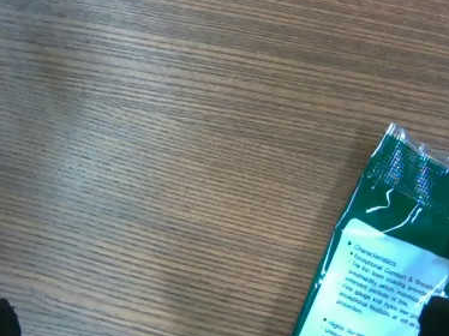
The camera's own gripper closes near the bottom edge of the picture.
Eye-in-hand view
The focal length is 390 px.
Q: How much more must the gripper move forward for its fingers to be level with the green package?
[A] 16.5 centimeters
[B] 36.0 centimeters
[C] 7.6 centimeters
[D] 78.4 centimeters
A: C
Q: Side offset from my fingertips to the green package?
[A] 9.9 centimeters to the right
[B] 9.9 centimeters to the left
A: A
